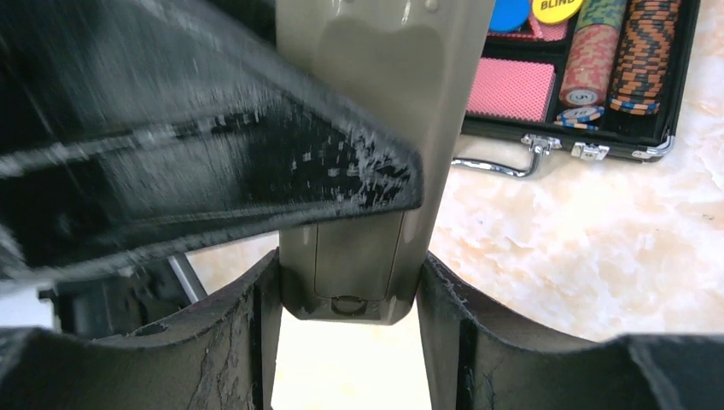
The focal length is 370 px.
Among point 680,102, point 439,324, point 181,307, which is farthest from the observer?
point 181,307

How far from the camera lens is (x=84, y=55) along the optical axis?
2.57 inches

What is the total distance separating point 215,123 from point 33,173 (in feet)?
0.12

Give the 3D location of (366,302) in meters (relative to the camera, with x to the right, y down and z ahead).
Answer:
(0.001, 0.032, 0.124)

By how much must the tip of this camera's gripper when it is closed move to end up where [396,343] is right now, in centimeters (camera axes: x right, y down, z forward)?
(3.9, 11.7, 22.4)

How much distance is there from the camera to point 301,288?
12.2 cm

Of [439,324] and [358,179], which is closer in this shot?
[358,179]

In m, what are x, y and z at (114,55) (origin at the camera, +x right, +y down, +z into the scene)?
(-0.044, -0.027, 0.065)

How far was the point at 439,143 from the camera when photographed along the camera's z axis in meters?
0.10

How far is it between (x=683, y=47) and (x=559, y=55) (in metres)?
0.10

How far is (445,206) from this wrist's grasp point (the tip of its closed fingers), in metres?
0.26

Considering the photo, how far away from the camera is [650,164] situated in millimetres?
345

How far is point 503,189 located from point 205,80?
0.36m

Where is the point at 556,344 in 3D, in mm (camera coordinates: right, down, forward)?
(33, 23, 62)

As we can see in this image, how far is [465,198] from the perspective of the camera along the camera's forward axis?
1.281 ft

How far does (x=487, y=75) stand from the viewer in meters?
0.40

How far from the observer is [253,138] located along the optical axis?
0.07 meters

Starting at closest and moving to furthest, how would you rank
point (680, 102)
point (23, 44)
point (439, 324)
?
1. point (23, 44)
2. point (439, 324)
3. point (680, 102)

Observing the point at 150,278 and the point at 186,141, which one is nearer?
the point at 186,141

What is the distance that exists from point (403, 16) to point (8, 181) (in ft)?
0.27

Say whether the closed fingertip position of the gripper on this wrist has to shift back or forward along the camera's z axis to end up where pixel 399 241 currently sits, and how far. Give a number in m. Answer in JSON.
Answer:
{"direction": "back", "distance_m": 0.038}

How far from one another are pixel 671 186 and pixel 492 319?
1.188 feet

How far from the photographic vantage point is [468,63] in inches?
3.38

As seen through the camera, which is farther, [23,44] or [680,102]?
[680,102]

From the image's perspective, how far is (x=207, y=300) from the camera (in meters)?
0.09

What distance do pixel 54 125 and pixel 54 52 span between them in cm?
1.4

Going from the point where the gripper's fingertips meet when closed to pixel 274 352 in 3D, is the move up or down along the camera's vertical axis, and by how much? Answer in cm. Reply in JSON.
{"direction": "down", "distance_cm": 2.8}
